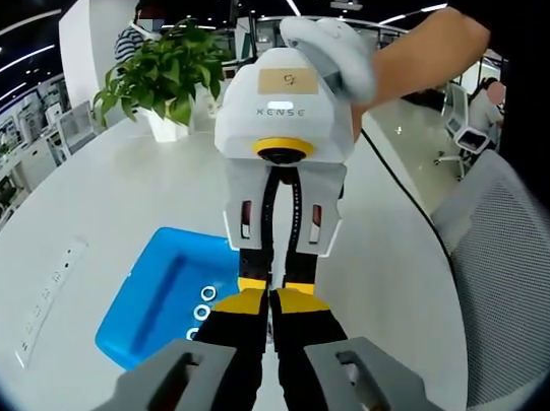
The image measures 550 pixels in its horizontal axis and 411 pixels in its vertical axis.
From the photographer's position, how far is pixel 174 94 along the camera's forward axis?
1.405ft

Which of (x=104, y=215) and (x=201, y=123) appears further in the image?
(x=201, y=123)

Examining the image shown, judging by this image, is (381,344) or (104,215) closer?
(381,344)

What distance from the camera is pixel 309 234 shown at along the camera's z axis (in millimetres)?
143

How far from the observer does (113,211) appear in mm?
330

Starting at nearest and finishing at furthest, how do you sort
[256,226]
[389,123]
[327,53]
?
[327,53] → [256,226] → [389,123]

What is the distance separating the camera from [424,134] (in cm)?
244.2

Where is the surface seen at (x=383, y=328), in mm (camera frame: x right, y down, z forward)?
(116, 133, 181)

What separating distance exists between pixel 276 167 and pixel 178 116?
428mm

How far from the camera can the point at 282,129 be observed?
81 mm

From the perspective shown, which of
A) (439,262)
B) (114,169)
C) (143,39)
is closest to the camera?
(439,262)

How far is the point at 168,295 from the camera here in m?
0.215

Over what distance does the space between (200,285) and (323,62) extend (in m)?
0.245

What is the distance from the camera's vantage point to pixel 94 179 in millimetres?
426

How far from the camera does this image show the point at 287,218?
31.3cm

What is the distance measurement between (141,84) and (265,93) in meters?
0.500

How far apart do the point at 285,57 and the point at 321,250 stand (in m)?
0.118

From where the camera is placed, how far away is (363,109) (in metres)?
0.157

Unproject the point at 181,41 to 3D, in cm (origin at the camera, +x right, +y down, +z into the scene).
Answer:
(-24.2, -42.4, 39.6)

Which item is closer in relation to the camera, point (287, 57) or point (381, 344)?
point (287, 57)

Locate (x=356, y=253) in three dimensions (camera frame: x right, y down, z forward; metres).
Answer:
(0.105, 0.063, 0.260)

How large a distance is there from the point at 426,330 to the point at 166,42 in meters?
0.753

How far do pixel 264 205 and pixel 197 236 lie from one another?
0.377 feet
